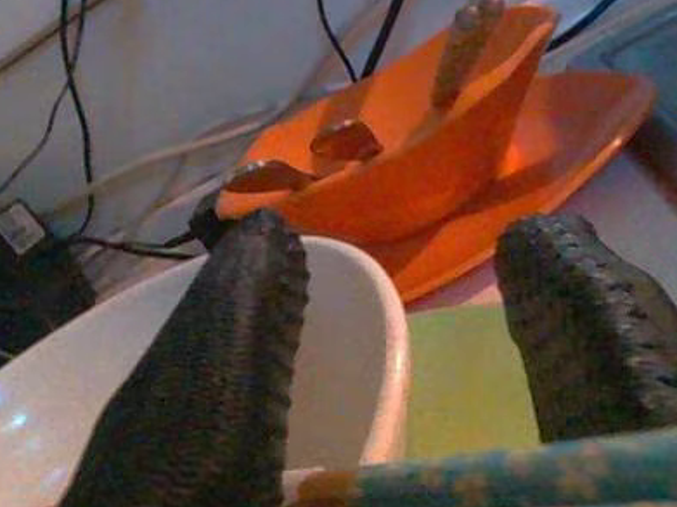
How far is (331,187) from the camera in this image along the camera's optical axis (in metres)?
0.28

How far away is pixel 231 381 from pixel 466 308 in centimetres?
17.2

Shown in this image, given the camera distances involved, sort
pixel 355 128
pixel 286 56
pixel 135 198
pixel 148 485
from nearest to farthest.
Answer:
1. pixel 148 485
2. pixel 355 128
3. pixel 286 56
4. pixel 135 198

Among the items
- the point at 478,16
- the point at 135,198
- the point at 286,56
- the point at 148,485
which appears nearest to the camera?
the point at 148,485

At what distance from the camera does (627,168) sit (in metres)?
0.27

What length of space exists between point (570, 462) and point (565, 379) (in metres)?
0.02

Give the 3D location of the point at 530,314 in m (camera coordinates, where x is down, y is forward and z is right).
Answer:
(0.008, 0.091, 0.025)

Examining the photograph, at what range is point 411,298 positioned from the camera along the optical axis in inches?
10.69

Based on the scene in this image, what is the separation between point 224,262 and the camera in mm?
87

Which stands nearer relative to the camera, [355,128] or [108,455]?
[108,455]

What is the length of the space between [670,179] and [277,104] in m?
0.31

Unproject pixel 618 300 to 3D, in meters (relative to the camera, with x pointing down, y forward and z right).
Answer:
(0.005, 0.074, 0.029)

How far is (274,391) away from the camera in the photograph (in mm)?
73

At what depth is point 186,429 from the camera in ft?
0.21

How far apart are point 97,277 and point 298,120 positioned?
259 millimetres

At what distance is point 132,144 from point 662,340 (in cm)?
51.9

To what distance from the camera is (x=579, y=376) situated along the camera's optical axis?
74mm

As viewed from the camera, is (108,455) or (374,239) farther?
(374,239)

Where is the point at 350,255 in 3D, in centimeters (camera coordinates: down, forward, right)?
(0.0, 15.2, 0.2)

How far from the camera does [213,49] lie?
48.9 cm

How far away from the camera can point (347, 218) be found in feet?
0.98

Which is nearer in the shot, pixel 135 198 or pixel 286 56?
pixel 286 56

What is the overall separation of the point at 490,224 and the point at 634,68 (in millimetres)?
149
